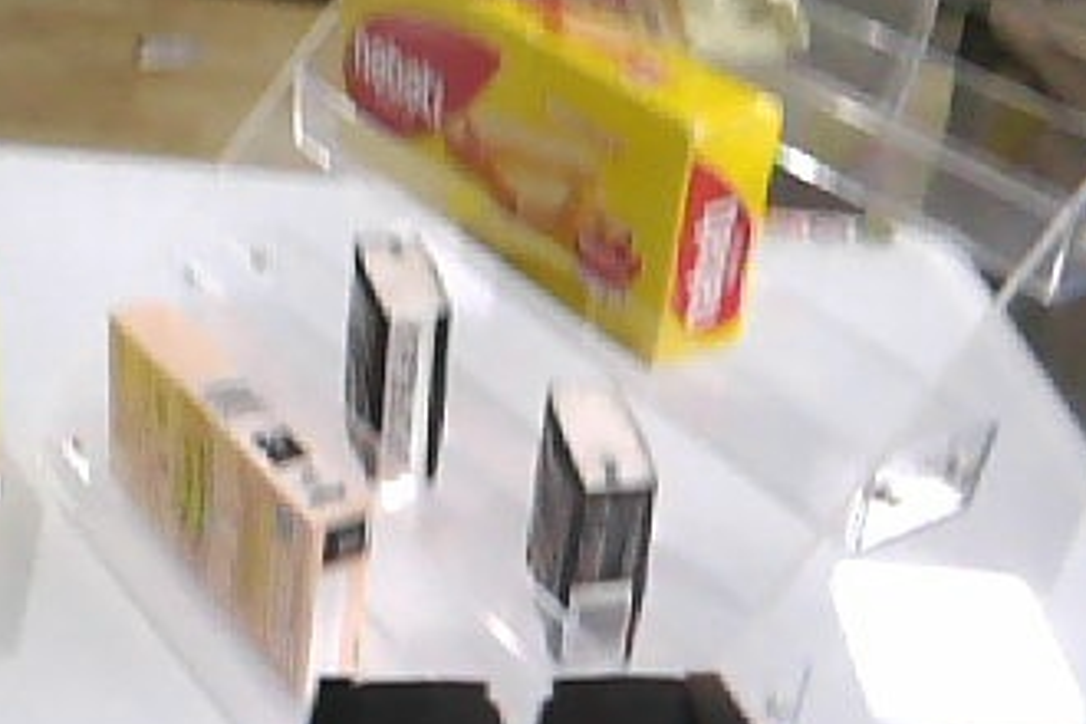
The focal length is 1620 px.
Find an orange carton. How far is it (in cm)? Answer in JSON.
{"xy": [584, 146], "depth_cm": 50.3}
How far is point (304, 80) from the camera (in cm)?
62.6
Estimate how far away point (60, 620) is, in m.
0.595
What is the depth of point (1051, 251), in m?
0.426
